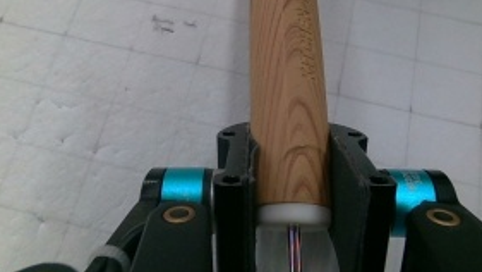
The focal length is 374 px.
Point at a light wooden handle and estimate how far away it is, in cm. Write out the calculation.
Location: (287, 42)
Edges: (251, 68), (323, 68)
Span in pixels = 323 - 251 = 72 px
Real span ≈ 1.8 cm
Depth = focal length · real span / span in pixels = 374 · 1.8 / 72 = 9.4 cm
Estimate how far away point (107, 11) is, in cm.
13.1
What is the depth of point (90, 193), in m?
0.11
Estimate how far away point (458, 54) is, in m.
0.13
